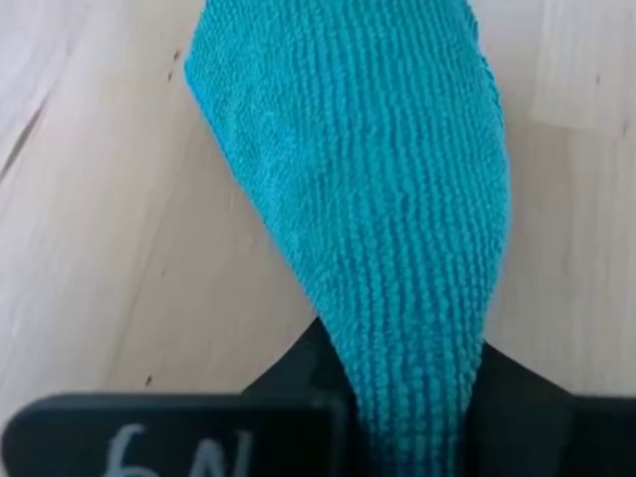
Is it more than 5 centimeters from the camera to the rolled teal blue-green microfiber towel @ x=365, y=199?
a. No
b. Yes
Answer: b.
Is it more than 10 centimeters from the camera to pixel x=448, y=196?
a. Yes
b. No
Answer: b.
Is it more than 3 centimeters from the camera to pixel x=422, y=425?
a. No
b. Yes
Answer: b.
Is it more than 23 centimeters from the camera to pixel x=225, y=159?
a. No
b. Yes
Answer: a.
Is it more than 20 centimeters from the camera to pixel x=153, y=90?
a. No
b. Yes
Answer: a.
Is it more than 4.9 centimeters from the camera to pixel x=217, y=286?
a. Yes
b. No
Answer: a.
